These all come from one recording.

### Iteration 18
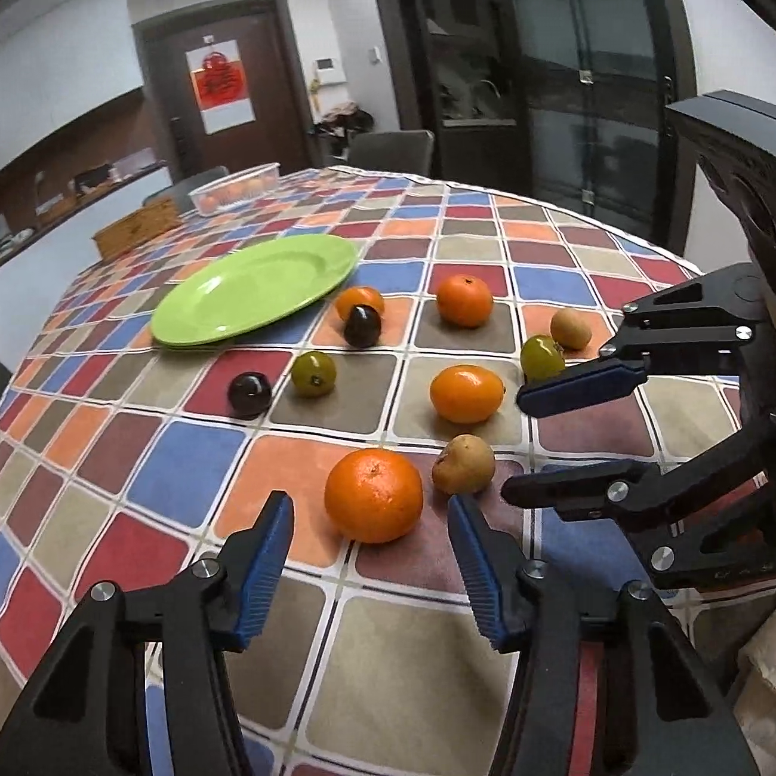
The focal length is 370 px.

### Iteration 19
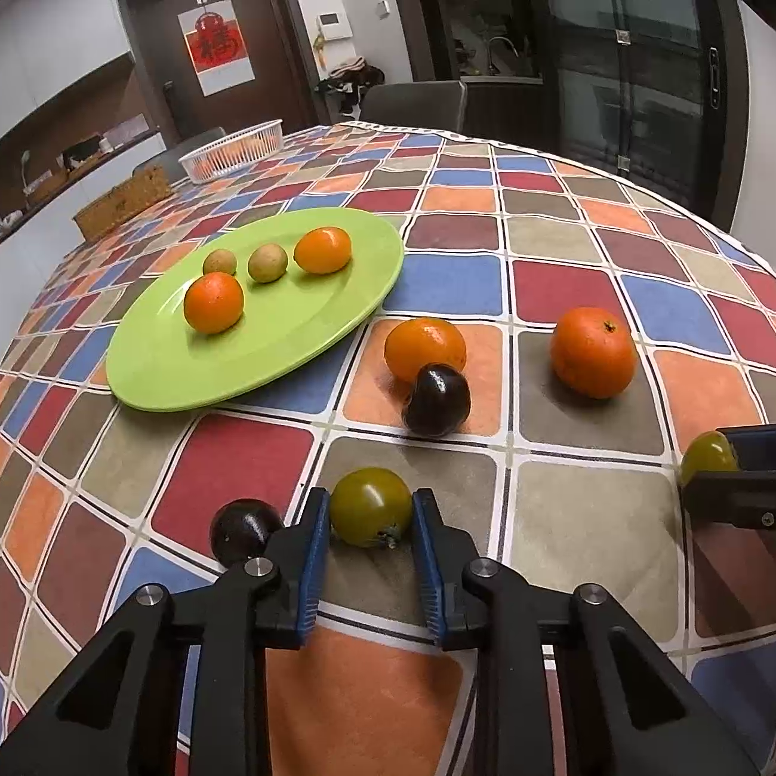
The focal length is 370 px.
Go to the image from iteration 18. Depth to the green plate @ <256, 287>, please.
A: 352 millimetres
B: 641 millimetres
A
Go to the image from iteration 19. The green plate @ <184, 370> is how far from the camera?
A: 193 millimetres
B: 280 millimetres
A
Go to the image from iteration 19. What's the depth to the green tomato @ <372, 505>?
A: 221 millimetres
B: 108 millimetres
B
